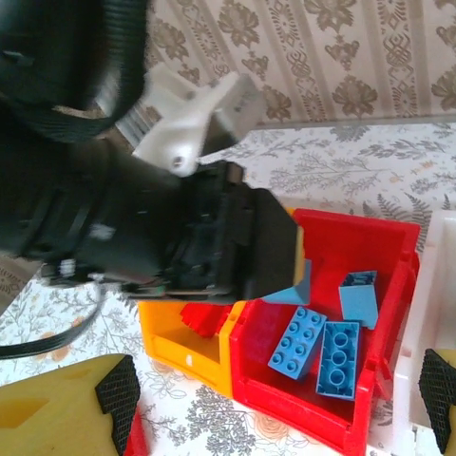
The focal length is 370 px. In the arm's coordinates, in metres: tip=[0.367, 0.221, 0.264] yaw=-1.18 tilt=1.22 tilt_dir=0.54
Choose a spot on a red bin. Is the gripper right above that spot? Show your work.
Red bin: at (386, 237)
Going straight down, the gripper lands: below the picture
Offset right in the picture: about 0.035 m
Offset up in the picture: about 0.176 m
Picture right, in the arm's axes = (cos(yaw), sin(yaw)) = (cos(-1.18), sin(-1.18)) = (0.381, -0.925)
Picture up, in the arm's axes = (-sin(yaw), cos(yaw)) = (0.925, 0.381)
Move = offset right * picture right + offset up * picture up = 0.035 * (0.381, -0.925) + 0.176 * (0.925, 0.381) = (0.176, 0.035) m
Target = tip + move = (0.367, 0.221) + (0.176, 0.035) = (0.543, 0.256) m
Distance to move = sqrt(0.176^2 + 0.035^2) = 0.179 m
Lined up (within 0.02 m)? 0.179 >= 0.02, so no
